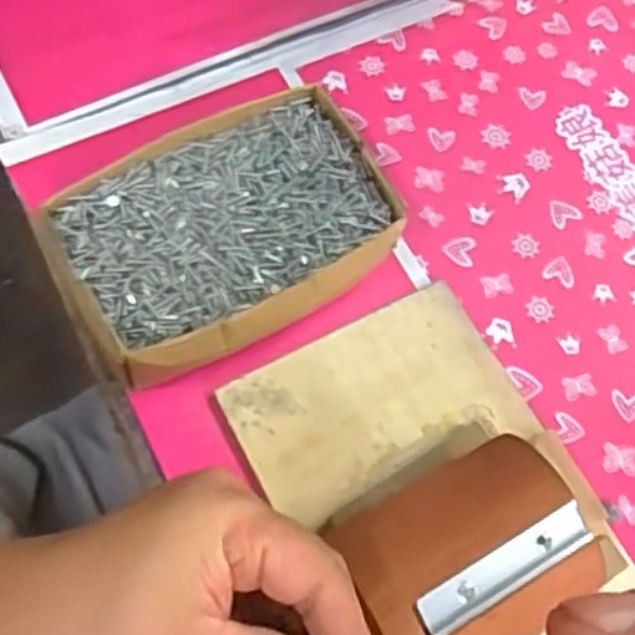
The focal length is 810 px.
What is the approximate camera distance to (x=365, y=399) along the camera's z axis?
43.7cm

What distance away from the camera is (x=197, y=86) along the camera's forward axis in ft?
1.70

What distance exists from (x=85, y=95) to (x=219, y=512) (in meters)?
0.34

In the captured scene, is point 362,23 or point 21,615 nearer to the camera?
point 21,615

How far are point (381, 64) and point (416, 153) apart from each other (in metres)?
0.07

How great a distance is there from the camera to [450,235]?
1.593ft

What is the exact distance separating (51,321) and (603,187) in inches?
34.21

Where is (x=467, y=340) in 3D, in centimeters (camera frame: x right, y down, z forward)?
(8.4, 1.3, 45.3)

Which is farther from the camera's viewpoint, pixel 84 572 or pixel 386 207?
pixel 386 207

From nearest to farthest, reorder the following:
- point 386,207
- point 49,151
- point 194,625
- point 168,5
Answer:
point 194,625 < point 386,207 < point 49,151 < point 168,5

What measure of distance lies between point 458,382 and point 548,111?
20.2cm

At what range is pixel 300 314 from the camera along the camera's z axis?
44.0cm

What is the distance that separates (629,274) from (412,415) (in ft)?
0.53

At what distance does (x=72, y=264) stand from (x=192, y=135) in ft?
0.32

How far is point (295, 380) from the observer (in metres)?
0.44

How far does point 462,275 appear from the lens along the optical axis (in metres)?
0.47

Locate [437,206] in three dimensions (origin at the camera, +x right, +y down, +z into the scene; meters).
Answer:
(0.074, -0.069, 0.492)

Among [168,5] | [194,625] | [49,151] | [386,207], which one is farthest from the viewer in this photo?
[168,5]

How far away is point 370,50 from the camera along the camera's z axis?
1.749ft

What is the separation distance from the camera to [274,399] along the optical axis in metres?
0.43

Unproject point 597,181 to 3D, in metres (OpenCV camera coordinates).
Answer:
(0.177, -0.086, 0.501)

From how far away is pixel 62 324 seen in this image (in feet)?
3.79

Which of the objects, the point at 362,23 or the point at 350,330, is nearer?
the point at 350,330
